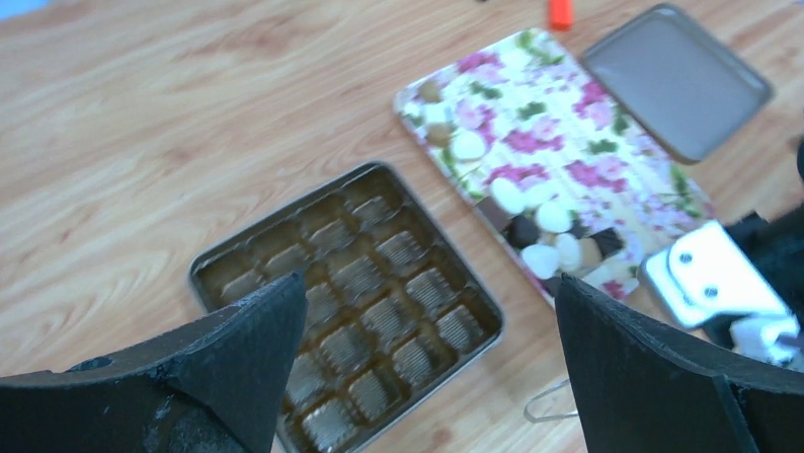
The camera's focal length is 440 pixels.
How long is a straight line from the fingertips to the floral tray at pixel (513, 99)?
Estimated at 382 mm.

